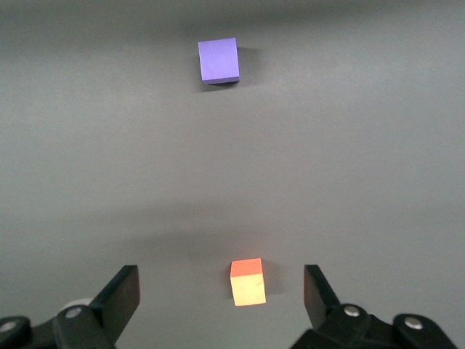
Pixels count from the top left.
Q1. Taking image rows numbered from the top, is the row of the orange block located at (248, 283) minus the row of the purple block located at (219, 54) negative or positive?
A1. positive

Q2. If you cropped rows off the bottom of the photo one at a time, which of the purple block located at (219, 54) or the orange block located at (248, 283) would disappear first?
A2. the orange block

